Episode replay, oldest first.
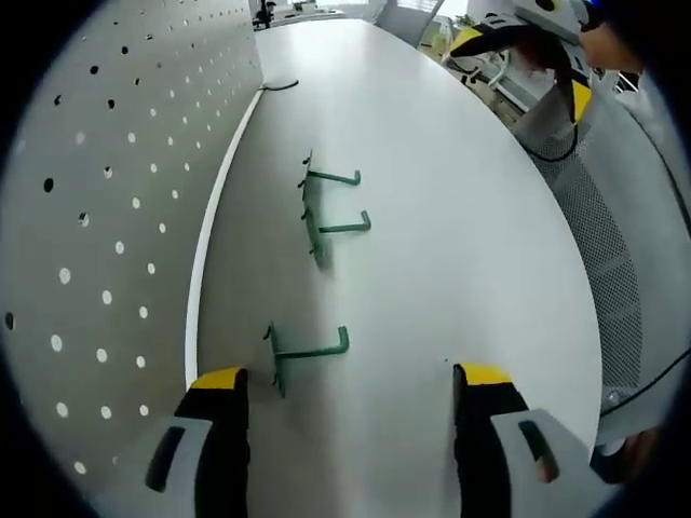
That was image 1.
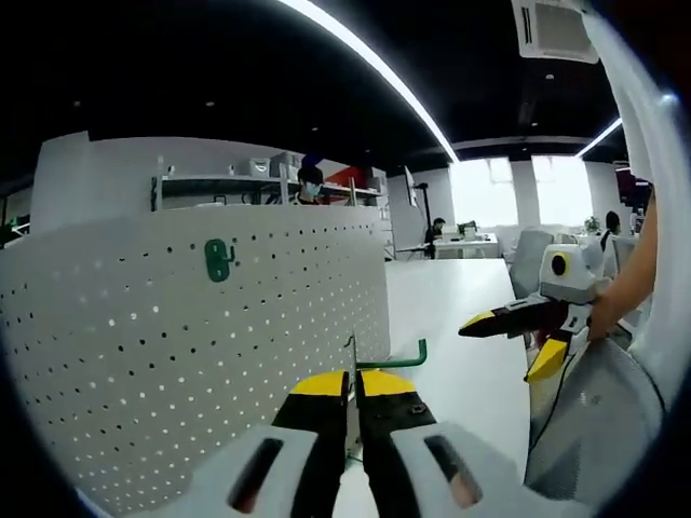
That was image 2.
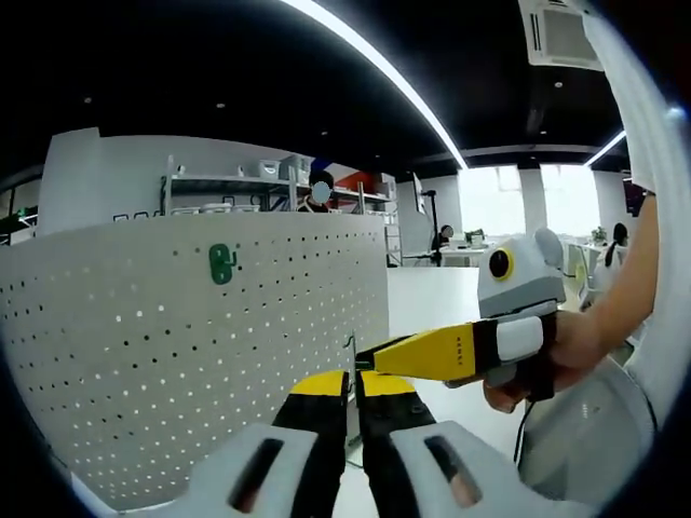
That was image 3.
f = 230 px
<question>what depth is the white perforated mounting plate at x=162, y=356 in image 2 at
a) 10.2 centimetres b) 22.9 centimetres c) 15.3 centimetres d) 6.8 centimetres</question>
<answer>c</answer>
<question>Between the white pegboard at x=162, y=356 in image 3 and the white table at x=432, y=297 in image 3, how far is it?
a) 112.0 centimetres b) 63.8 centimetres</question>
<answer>a</answer>
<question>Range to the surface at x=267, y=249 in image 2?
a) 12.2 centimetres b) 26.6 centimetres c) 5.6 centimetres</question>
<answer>b</answer>
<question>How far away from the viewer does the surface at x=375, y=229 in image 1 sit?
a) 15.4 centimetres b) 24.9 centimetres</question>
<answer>a</answer>
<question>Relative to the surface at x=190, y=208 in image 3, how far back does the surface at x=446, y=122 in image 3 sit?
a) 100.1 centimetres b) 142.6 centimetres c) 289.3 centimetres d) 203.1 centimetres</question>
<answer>b</answer>
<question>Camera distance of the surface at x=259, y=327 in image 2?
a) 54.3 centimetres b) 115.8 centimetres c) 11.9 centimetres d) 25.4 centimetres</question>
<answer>d</answer>
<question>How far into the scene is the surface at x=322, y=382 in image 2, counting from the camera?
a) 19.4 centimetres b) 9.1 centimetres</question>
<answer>b</answer>
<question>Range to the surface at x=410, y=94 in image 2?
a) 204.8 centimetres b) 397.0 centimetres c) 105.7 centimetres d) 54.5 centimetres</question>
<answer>a</answer>
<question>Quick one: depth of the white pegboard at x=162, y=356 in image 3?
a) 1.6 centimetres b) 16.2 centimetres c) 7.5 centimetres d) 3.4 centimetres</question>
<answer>b</answer>
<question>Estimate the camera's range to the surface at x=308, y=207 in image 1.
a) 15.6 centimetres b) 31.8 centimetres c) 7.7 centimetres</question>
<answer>a</answer>
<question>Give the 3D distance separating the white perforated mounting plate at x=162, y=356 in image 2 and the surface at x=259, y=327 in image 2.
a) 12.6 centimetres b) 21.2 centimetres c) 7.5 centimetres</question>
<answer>a</answer>
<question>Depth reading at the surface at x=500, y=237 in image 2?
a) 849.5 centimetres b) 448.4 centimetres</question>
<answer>b</answer>
